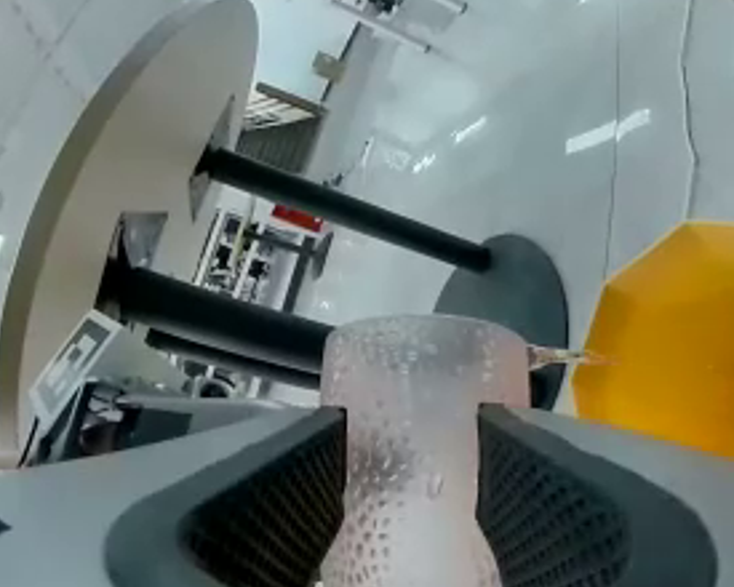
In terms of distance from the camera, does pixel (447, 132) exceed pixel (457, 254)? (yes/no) yes
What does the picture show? A gripper holds a frosted, translucent container near a yellow-orange angular item, with a pale-topped table on dark posts and a shiny floor behind.
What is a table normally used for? It gives a flat surface for putting things on, such as for eating or working.
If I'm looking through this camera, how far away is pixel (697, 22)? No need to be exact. Around 47 centimetres.
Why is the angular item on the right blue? It isn't blue; it's yellow-orange.
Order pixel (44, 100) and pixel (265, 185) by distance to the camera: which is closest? I'd say pixel (265, 185).
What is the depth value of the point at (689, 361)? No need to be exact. Somewhere near 35 centimetres.
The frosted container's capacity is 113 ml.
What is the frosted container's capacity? The frosted container's capacity is 113 ml.
